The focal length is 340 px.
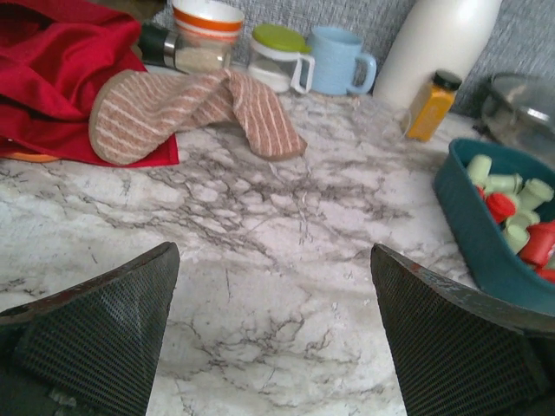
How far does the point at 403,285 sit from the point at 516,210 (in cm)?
42.7

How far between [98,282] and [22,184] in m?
0.300

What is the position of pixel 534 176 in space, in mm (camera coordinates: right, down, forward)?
(365, -47, 477)

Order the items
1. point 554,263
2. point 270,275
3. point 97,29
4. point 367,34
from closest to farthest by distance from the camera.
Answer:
point 270,275 → point 554,263 → point 97,29 → point 367,34

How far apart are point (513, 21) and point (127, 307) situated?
812 mm

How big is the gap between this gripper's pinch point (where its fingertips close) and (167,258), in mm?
40

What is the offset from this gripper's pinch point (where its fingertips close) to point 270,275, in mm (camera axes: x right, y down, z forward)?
(0, 44, 169)

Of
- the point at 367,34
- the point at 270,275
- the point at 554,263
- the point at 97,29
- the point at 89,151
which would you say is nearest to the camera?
the point at 270,275

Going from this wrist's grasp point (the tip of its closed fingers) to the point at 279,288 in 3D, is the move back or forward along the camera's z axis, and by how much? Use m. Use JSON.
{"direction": "forward", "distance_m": 0.162}

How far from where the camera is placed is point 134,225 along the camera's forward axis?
321 mm

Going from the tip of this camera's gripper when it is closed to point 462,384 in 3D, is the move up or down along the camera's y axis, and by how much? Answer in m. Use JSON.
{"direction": "down", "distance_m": 0.021}

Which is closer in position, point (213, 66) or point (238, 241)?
point (238, 241)

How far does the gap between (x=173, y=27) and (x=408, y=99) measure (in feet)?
1.399

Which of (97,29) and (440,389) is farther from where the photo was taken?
(97,29)

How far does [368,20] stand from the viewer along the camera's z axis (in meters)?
0.623

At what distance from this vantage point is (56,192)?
32.6cm

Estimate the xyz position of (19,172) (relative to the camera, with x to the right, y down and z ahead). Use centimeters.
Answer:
(-25.5, -3.7, 33.2)

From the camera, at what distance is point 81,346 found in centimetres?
7.8

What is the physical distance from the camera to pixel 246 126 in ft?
1.317

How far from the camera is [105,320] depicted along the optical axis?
0.088 m

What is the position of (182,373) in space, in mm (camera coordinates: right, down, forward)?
(-68, 119, 244)

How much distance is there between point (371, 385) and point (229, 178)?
0.830 feet

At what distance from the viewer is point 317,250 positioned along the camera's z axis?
0.353 metres

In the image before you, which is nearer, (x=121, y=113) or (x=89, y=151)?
(x=121, y=113)

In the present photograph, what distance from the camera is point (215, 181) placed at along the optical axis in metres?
0.387

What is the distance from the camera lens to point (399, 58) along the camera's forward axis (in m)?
0.555

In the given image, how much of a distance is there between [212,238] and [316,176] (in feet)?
0.555
